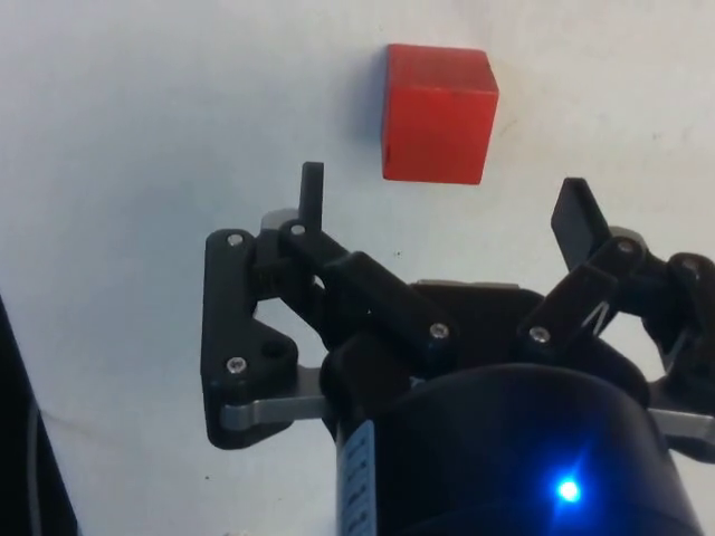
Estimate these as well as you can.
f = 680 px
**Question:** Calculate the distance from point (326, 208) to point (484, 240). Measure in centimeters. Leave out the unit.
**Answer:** 10.1

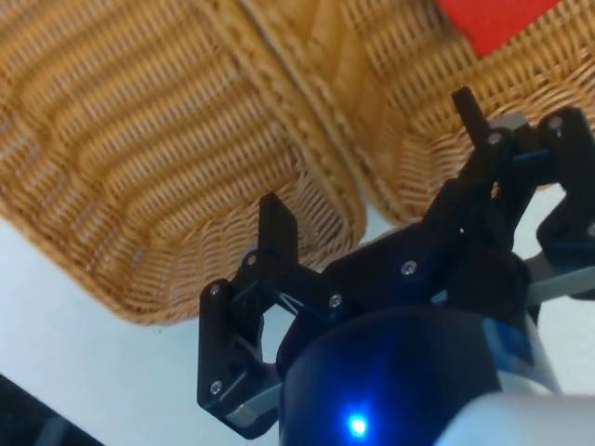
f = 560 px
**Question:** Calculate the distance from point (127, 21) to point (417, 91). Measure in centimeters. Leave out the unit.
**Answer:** 17.1

